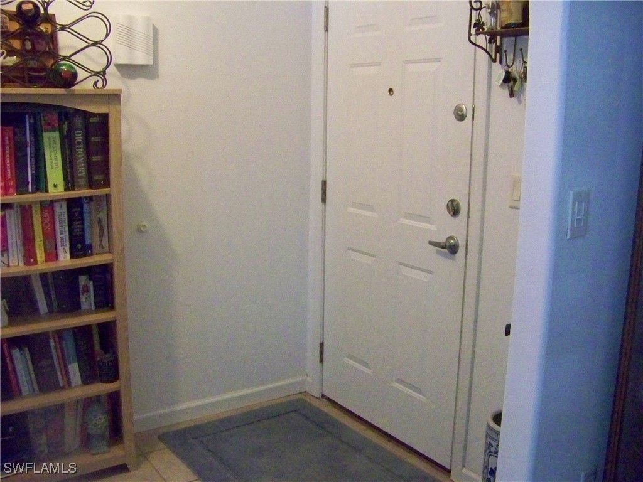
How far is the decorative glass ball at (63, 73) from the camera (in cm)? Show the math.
Opposite edges: (65, 60), (65, 88)
Actual size ≈ 9.8 cm
Size in the image = 88 − 60 = 28 px
Focal length ≈ 670 px
Depth = focal length × actual size ÷ size in the image = 670 × 9.8 ÷ 28 = 234.5 cm
